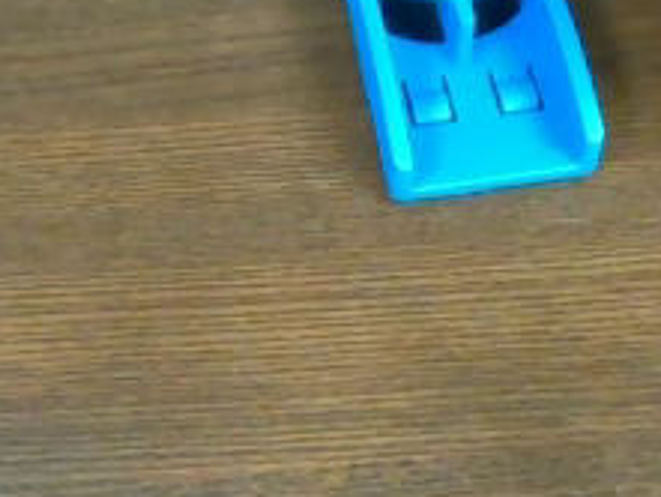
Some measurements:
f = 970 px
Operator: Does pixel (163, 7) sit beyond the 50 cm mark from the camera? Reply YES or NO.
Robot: NO
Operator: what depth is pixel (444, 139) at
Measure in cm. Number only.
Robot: 24.3
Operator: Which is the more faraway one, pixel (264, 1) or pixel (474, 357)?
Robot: pixel (264, 1)
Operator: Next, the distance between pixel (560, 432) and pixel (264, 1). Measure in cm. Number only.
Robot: 14.8
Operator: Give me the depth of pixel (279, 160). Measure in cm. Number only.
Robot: 25.2
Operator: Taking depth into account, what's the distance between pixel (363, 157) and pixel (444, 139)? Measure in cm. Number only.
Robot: 2.2
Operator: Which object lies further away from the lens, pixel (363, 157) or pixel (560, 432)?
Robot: pixel (363, 157)
